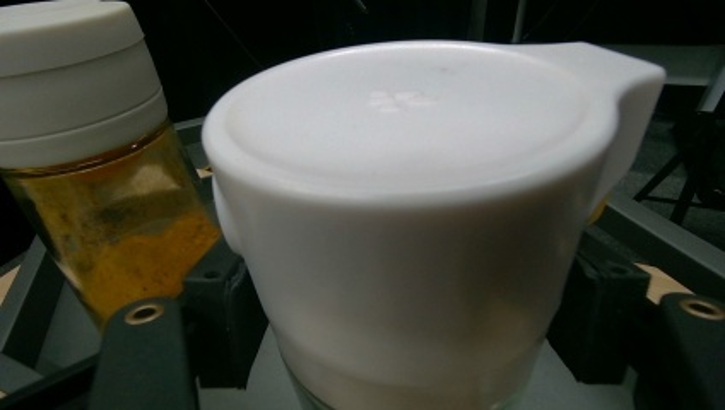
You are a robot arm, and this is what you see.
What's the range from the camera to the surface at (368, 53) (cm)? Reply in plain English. The z-distance from the camera to the surface at (368, 53) is 8.0 centimetres.
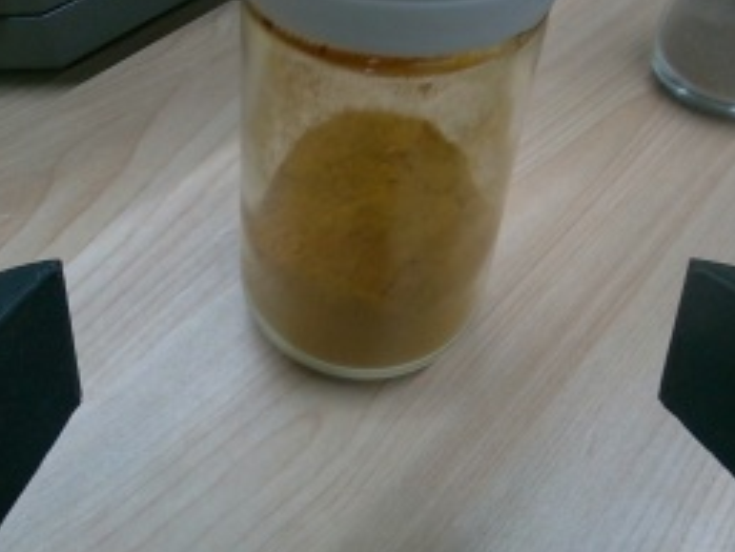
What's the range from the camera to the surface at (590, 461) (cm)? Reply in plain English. The z-distance from the camera to the surface at (590, 461) is 15.3 centimetres.
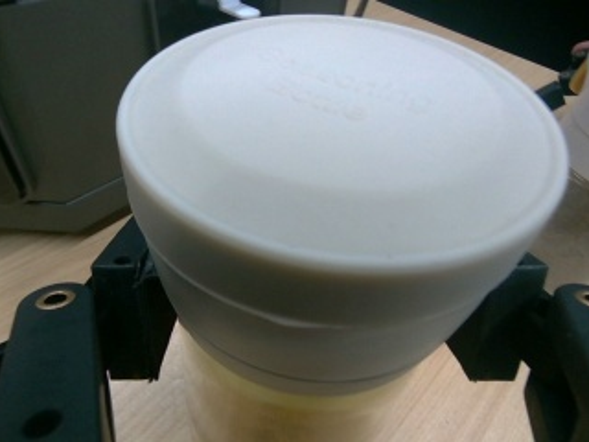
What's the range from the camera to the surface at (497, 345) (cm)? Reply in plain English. The z-distance from the camera to the surface at (497, 345) is 8.3 centimetres.
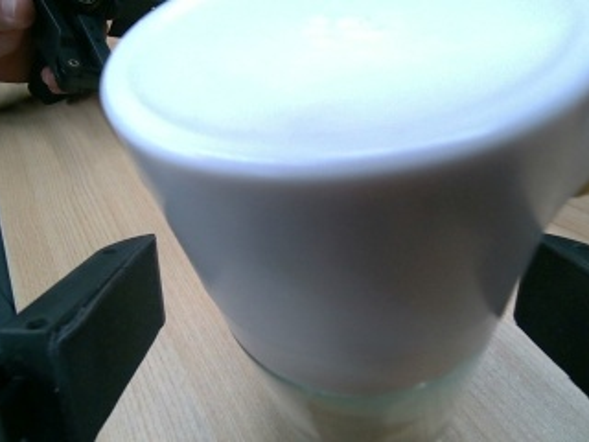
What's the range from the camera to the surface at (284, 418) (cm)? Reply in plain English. The z-distance from the camera to the surface at (284, 418) is 11.7 centimetres.
